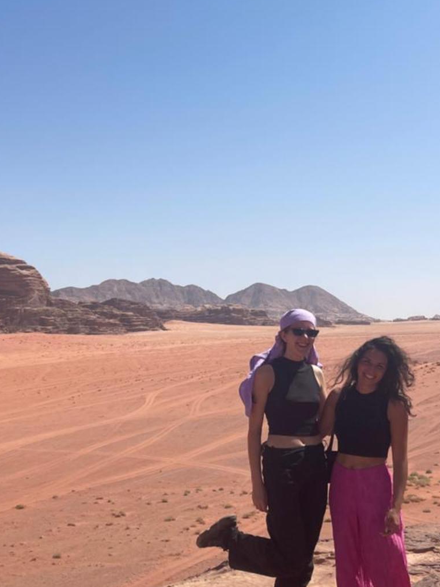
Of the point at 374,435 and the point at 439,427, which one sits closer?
the point at 374,435

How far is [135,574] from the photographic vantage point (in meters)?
8.21

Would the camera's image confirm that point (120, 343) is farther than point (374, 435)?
Yes

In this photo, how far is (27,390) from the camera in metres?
25.8

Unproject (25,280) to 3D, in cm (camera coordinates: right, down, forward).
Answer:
(-2065, -135, 6971)

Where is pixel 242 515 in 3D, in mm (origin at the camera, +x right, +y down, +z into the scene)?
(339, 3439, 10408)

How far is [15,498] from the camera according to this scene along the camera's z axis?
11.7 metres

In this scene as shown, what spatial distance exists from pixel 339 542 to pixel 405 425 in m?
0.76

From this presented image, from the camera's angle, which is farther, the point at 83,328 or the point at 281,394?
the point at 83,328

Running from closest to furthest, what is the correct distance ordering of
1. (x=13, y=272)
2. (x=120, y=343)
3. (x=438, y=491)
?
(x=438, y=491), (x=120, y=343), (x=13, y=272)

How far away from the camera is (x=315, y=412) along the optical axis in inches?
150

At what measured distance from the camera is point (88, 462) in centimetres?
1430

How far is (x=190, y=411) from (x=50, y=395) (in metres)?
6.51

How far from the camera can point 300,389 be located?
3.80 meters

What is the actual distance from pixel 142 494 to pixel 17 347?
36.5 meters

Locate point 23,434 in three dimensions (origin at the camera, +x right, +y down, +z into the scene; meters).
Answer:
(-5.15, 3.68, 17.29)

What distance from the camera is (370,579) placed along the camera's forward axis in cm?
384

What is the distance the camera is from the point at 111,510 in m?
10.9

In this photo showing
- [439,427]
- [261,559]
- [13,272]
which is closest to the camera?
[261,559]

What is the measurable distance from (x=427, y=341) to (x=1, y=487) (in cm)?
4650

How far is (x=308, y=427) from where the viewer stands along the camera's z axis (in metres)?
3.78

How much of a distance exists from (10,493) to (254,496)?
939cm

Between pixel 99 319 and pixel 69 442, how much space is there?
168 feet
